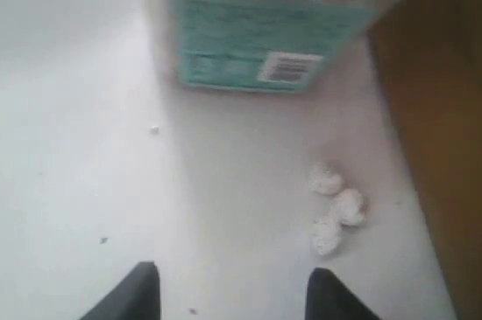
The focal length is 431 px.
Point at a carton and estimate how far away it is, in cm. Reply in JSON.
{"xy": [256, 45], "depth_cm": 16.8}
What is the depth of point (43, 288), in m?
0.224
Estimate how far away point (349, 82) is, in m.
0.243
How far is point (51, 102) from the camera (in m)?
0.232
